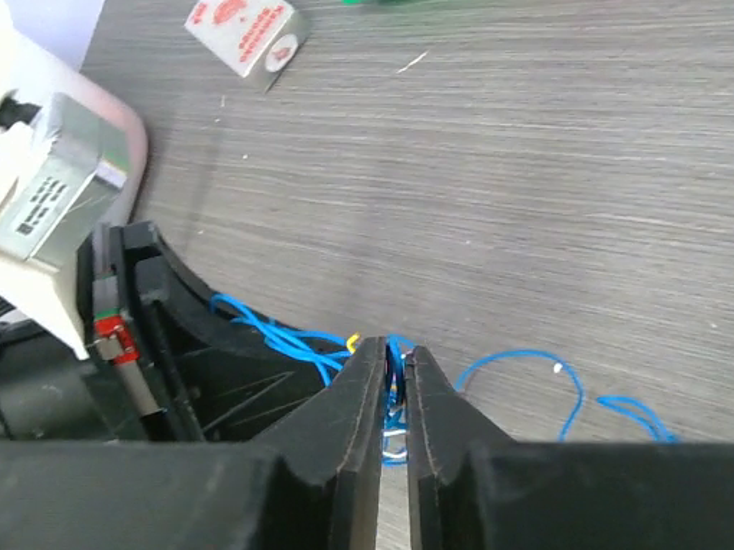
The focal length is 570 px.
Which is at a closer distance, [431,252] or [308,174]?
[431,252]

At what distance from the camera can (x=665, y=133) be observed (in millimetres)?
305

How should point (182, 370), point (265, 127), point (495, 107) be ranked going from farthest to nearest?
point (265, 127) → point (495, 107) → point (182, 370)

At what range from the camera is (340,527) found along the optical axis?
0.208ft

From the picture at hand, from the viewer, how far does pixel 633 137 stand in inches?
12.36

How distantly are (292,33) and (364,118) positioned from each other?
104 millimetres

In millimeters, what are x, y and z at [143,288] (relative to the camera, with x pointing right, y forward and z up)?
(-77, 200, -5)

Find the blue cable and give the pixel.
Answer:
(520, 353)

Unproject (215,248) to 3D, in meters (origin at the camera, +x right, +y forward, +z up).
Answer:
(-0.123, 0.468, 0.021)

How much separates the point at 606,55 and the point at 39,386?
0.338 m

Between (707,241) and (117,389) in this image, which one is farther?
(707,241)

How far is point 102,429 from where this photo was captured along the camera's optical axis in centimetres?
21.2

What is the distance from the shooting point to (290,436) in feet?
0.281

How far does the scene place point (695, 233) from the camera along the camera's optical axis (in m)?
0.286

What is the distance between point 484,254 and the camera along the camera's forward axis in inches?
13.59

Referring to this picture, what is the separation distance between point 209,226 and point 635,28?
34.3 cm

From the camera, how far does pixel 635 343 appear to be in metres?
0.289

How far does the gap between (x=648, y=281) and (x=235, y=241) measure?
30.6 cm
